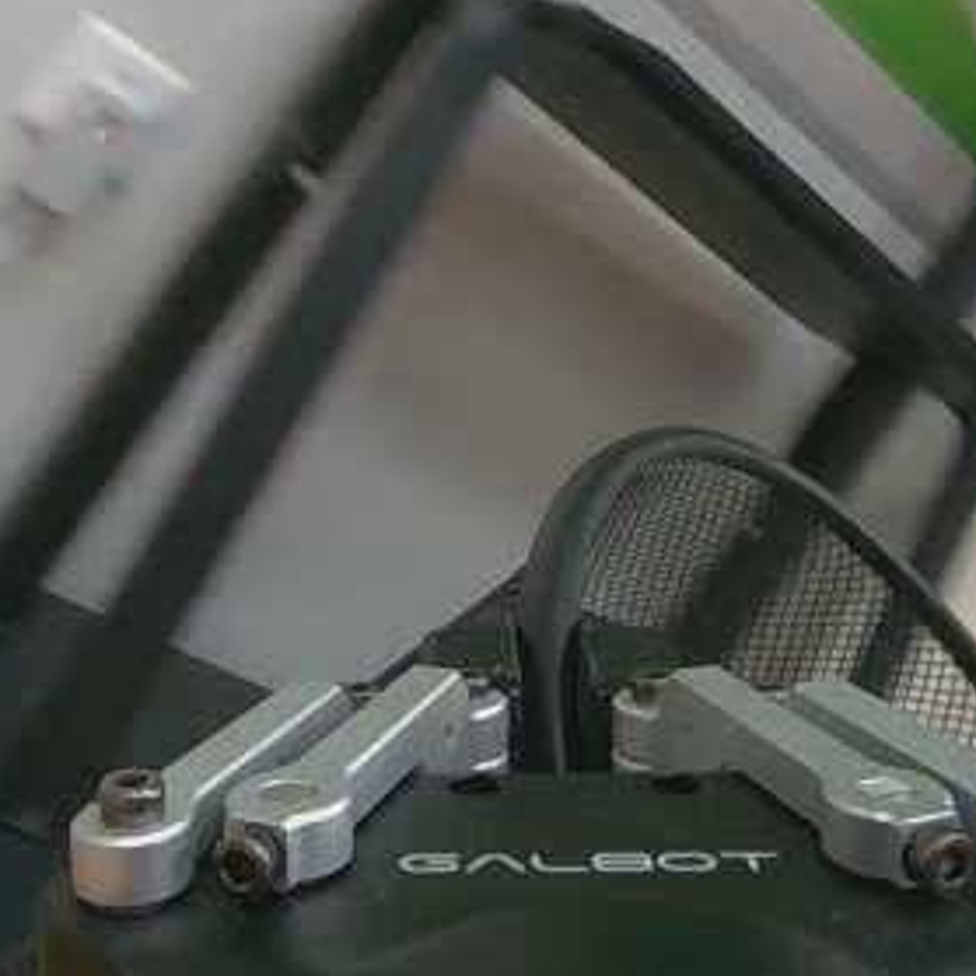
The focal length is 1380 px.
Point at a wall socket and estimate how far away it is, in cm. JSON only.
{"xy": [99, 106], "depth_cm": 89.2}
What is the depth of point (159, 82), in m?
0.92
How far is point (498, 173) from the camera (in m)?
1.04
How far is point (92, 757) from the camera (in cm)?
68.0
